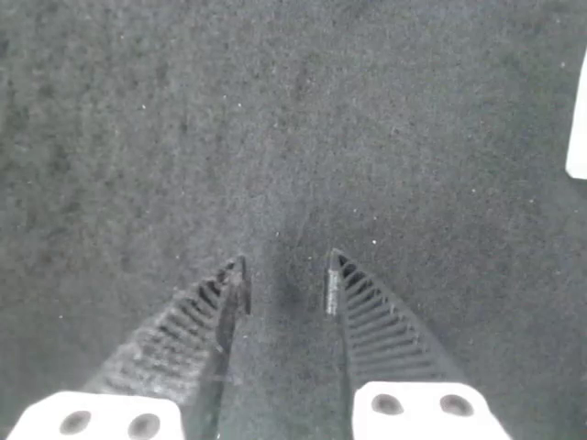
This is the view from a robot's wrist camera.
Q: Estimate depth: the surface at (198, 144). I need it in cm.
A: The depth is 13.7 cm.
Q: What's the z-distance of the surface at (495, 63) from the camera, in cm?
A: Depth: 13.3 cm.
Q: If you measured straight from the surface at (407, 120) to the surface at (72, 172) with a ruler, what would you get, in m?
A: approx 0.111 m
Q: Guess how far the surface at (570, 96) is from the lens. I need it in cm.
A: 13.2 cm from the camera.
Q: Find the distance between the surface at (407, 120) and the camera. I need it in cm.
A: Estimated at 13.4 cm.
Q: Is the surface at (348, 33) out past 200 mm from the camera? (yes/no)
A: No.
